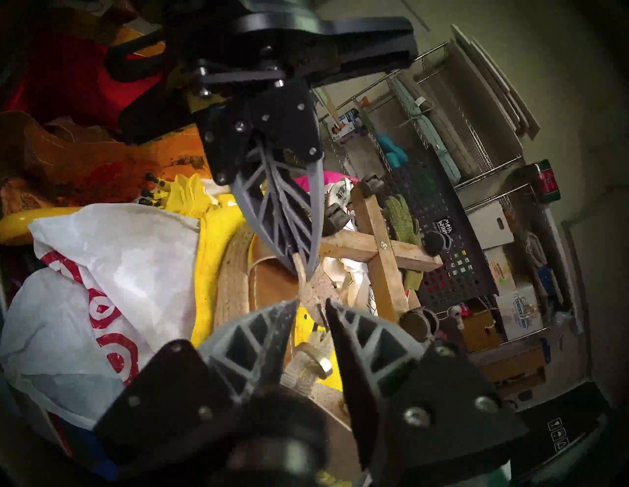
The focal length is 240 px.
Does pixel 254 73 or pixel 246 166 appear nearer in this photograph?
pixel 254 73

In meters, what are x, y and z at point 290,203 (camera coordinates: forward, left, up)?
(0.115, 0.010, 0.017)

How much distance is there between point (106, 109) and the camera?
0.927ft

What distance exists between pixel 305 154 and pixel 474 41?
2.337 m

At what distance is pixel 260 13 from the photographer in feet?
0.231

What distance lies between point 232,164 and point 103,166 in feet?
0.513

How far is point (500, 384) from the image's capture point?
6.387 feet

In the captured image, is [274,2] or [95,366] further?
[95,366]

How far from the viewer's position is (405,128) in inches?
84.21

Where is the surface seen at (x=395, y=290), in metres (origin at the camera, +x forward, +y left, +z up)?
(0.387, -0.140, -0.088)

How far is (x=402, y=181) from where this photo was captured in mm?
749

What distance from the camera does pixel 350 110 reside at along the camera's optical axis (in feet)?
7.293

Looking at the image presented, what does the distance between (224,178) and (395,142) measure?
244.9cm

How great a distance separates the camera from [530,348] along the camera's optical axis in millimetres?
1824

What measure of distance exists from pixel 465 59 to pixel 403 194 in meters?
1.842

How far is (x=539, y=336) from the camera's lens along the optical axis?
70.05 inches

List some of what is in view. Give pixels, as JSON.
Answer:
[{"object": "small square metal buckle", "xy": [321, 362]}]

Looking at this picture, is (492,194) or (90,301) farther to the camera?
(492,194)
